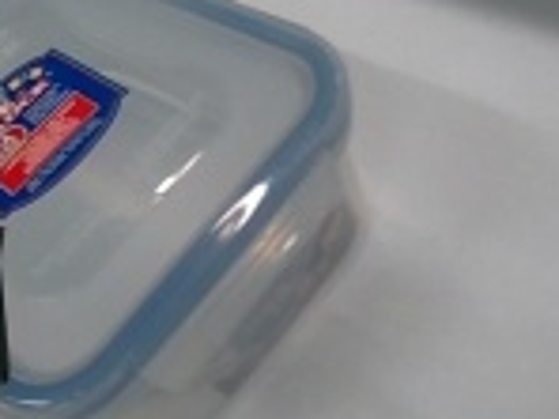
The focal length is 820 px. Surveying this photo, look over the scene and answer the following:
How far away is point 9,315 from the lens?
14.5 centimetres

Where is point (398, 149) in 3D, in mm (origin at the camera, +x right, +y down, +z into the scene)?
(29, -15, 205)

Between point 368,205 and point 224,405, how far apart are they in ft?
0.19

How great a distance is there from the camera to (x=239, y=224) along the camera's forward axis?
5.65 inches

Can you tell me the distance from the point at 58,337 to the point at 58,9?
0.290 feet

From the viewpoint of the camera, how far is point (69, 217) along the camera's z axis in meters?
0.15

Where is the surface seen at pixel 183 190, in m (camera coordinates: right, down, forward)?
(-0.018, -0.003, 0.148)

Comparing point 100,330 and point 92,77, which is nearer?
point 100,330

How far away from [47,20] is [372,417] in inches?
4.58

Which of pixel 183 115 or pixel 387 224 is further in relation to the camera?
pixel 387 224

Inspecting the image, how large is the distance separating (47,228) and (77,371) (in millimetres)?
31

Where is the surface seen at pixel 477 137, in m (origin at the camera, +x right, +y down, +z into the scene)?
(0.047, -0.017, 0.200)

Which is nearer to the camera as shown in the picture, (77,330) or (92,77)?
(77,330)

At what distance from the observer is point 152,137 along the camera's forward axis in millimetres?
157

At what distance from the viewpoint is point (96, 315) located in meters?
0.14

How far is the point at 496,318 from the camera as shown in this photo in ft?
0.57

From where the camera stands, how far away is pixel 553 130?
7.67 inches

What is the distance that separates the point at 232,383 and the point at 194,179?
0.184 feet

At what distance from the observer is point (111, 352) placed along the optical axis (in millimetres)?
136

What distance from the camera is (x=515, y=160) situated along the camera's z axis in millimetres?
193
